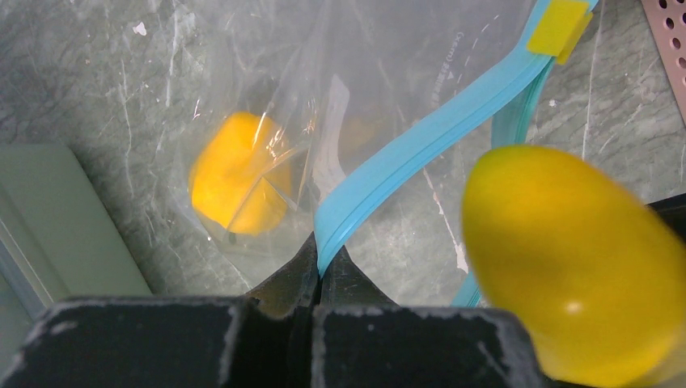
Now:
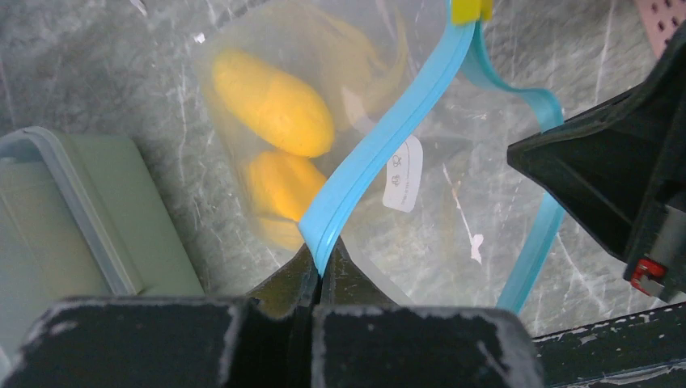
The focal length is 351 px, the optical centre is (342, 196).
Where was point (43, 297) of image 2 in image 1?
out of view
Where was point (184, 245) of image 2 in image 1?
[139, 264]
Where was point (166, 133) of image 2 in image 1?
[108, 139]
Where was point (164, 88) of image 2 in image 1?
[102, 87]
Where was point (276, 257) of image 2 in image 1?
[242, 274]
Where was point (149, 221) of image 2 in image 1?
[91, 241]
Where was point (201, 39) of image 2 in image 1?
[141, 29]
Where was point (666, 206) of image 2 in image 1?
moved
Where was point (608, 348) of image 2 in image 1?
hidden
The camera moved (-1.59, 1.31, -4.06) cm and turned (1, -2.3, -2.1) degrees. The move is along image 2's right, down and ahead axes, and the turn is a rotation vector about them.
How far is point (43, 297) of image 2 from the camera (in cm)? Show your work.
In image 1: out of view, so can't triangulate
Estimated depth ≈ 26.9 cm
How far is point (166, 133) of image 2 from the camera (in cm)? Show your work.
In image 1: (108, 139)
Lens distortion: small
Without the rotation = (108, 139) rotated by (-1, 2.3, 2.1) degrees = (130, 139)
Shift in x = 130 - 166 = -36 px
Pixels from centre = 130 - 342 = -212 px
Depth = (focal length * move right - pixels from centre * move ahead) / shift = (351 * (-1.59) - (-212) * (-4.06)) / (-36) = (-558.09 - 860.72) / (-36) = -1418.81 / (-36) = 39.4 cm
